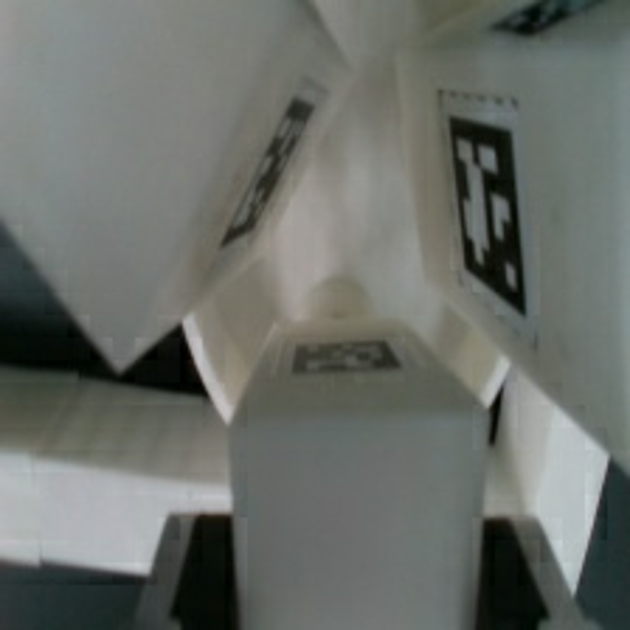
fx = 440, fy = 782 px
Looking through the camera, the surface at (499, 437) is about 15.9 centimetres away.
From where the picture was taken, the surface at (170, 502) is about 13.6 centimetres away.
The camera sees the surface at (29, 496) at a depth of 13.3 centimetres.
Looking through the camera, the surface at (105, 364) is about 16.0 centimetres away.
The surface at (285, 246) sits 14.2 centimetres from the camera.
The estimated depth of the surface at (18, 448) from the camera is 13.9 centimetres.
